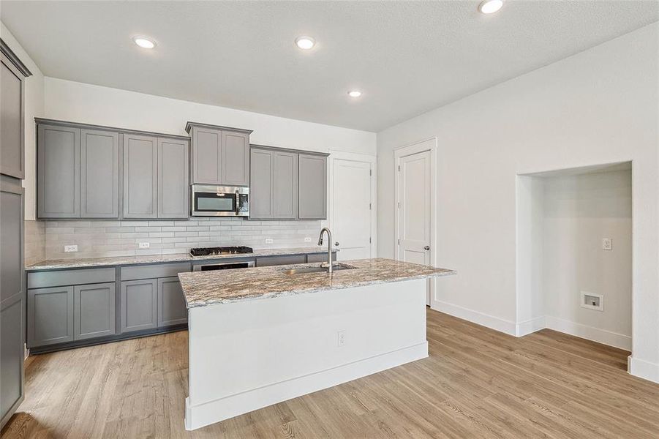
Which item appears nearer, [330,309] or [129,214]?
[330,309]

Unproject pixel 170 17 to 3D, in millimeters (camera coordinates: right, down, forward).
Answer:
(-1256, -1601, 2525)

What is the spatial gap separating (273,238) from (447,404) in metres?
3.34

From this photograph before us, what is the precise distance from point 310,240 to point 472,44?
3485 mm

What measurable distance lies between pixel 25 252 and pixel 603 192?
5948 mm

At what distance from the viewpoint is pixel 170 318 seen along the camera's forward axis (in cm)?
367

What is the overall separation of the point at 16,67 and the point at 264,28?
1729mm

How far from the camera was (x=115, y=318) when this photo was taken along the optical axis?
340 centimetres

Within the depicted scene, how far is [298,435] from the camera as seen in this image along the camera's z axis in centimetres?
198

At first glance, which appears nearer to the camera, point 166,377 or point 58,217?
point 166,377

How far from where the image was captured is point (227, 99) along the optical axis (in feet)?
14.0

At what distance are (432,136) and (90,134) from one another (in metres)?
4.32

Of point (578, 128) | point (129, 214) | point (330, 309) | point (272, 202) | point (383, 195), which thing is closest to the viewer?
point (330, 309)

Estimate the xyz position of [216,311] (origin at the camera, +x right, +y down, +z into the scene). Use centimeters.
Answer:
(-75, 61, 211)

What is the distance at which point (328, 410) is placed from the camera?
88.0 inches

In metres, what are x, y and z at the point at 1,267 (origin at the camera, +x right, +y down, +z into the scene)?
(-2.03, 0.30, 1.97)

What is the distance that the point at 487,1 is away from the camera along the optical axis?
232 cm

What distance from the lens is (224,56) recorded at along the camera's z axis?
123 inches

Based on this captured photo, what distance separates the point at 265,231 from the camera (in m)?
4.88

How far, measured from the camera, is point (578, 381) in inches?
103

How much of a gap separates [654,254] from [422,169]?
280 centimetres

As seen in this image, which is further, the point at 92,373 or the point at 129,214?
the point at 129,214

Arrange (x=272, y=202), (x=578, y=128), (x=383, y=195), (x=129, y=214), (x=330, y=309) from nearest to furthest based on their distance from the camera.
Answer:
(x=330, y=309) < (x=578, y=128) < (x=129, y=214) < (x=272, y=202) < (x=383, y=195)
